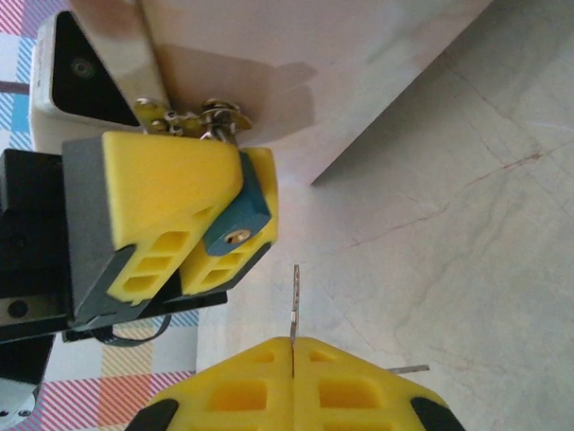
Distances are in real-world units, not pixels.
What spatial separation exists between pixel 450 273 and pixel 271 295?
0.635 ft

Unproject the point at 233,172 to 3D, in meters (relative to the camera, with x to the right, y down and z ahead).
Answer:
(-0.015, -0.012, 0.104)

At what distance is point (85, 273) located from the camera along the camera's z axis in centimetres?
11.1

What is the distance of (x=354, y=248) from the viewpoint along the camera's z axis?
0.194 meters

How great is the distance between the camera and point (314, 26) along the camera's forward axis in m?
0.089

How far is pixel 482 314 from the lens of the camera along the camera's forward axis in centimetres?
11.8

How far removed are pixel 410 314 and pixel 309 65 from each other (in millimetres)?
103

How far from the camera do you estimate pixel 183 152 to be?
104 mm

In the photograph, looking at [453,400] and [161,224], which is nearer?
[161,224]

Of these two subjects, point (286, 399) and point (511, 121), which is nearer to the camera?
point (286, 399)

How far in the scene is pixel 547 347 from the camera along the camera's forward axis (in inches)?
3.87

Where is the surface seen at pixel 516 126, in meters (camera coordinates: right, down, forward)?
(0.070, -0.027, 0.112)

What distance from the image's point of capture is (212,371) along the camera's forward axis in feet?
0.240

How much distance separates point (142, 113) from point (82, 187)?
29 millimetres

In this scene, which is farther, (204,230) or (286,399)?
(204,230)

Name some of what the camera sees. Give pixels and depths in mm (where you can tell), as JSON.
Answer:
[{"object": "key", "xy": [295, 306]}, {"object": "padlock", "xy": [236, 221], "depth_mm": 106}]

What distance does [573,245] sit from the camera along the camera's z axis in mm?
95

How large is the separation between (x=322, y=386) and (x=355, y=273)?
12.4 centimetres
